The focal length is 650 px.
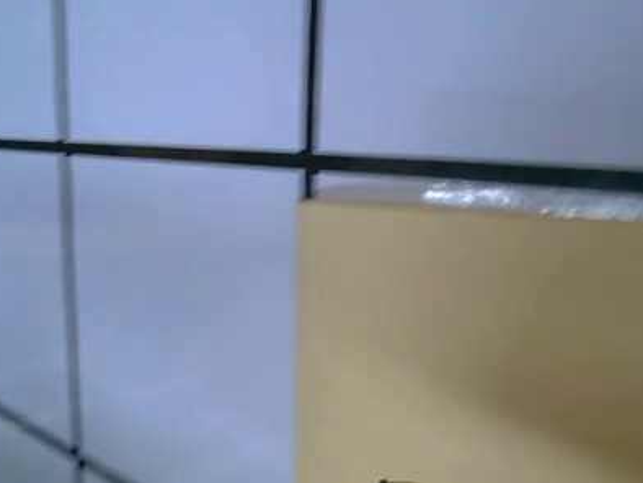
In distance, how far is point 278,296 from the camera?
14.5 centimetres

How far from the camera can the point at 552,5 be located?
9.9 cm

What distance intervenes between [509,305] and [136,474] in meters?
0.134

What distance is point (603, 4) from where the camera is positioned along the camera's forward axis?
0.094m

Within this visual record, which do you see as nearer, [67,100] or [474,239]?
[474,239]

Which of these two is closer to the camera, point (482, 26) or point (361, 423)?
point (482, 26)

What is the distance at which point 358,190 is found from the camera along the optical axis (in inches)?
5.03

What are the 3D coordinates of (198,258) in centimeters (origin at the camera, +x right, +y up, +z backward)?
(-3.0, -0.4, -16.3)

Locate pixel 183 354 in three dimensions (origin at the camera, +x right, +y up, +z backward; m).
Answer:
(-0.036, -0.030, -0.171)

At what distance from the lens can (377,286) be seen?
12.6 centimetres

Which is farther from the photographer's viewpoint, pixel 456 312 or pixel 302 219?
pixel 302 219

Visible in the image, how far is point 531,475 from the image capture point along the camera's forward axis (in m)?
0.107

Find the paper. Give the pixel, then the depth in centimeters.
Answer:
[580,372], 10.0 centimeters

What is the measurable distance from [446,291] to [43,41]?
0.155 m

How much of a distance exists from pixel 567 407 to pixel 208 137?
10.1 centimetres

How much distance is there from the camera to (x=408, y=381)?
0.403 ft

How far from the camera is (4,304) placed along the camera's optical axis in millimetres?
240

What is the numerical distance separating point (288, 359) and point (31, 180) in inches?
4.79
